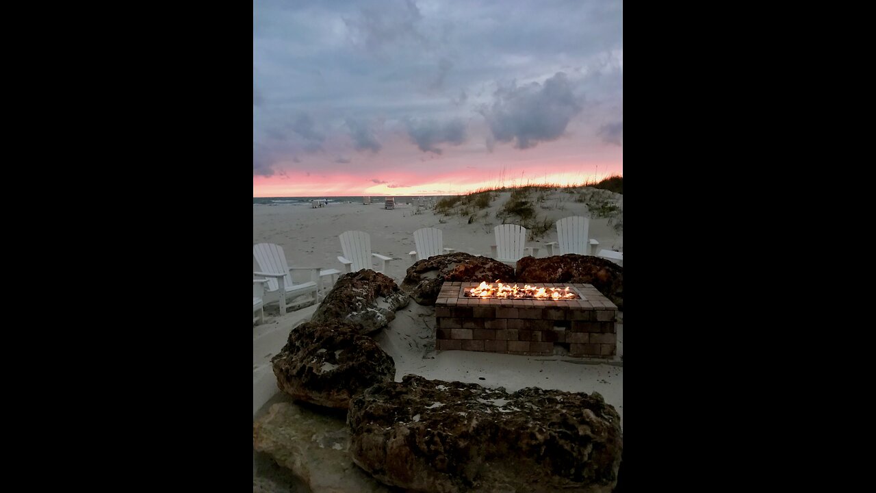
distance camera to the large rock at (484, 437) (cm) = 273
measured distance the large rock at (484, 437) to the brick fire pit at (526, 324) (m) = 1.78
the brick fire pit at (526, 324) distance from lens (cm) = 440
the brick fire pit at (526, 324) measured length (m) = 1.52
